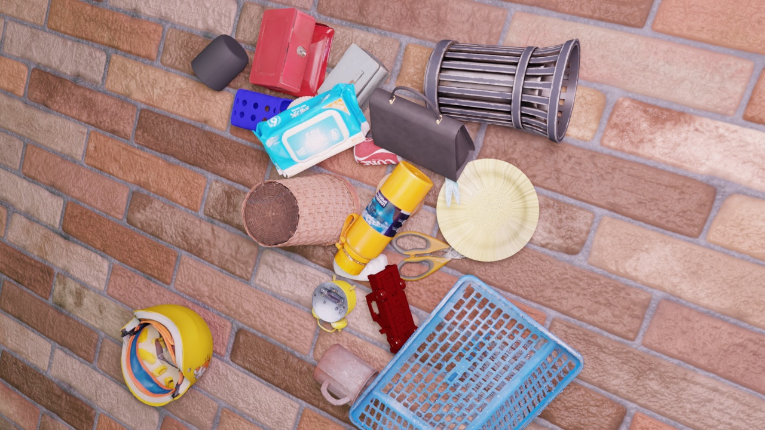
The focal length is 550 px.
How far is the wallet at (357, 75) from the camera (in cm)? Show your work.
Endpoints: (356, 44), (318, 94)
Actual span ≈ 12.4 cm
Apparent span = √((356 − 318)² + (94 − 44)²) = 63 px
Distance from the camera = focal length × actual span / apparent span = 550 × 12.4 / 63 = 108.3 cm
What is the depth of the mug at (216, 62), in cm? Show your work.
Endpoints: (239, 43), (200, 81)
Actual span ≈ 11.8 cm
Apparent span = √((239 − 200)² + (81 − 43)²) = 54 px
Distance from the camera = focal length × actual span / apparent span = 550 × 11.8 / 54 = 120.2 cm
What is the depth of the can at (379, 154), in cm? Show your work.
Endpoints: (362, 141), (396, 164)
Actual span ≈ 8.0 cm
Apparent span = √((396 − 362)² + (164 − 141)²) = 41 px
Distance from the camera = focal length × actual span / apparent span = 550 × 8.0 / 41 = 107.3 cm
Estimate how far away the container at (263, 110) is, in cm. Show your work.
Endpoints: (234, 96), (287, 108)
Actual span ≈ 11.3 cm
Apparent span = √((287 − 234)² + (108 − 96)²) = 54 px
Distance from the camera = focal length × actual span / apparent span = 550 × 11.3 / 54 = 115.1 cm
